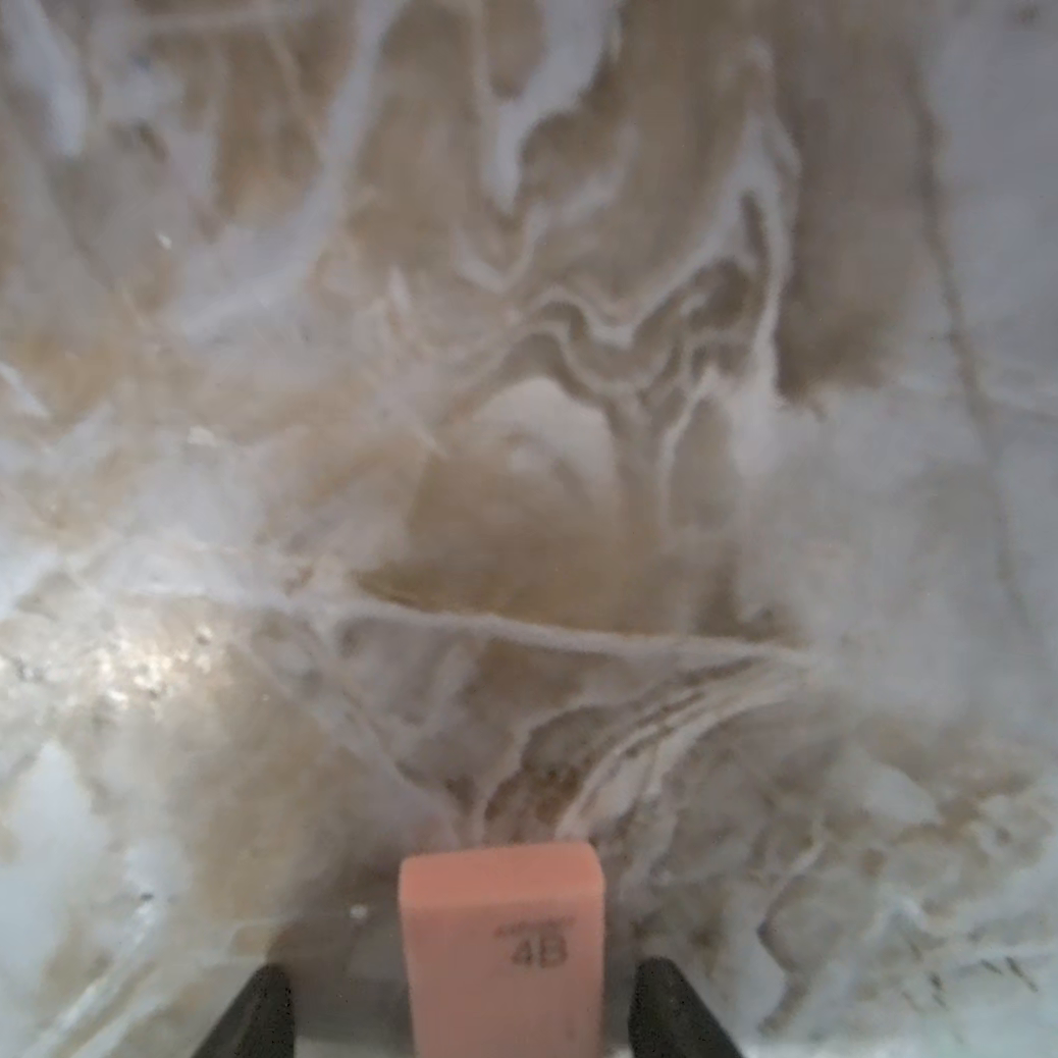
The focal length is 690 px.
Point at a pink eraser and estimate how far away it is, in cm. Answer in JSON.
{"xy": [497, 910], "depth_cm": 8.3}
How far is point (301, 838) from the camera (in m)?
0.089
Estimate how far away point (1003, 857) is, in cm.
9.6
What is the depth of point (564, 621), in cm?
8.2
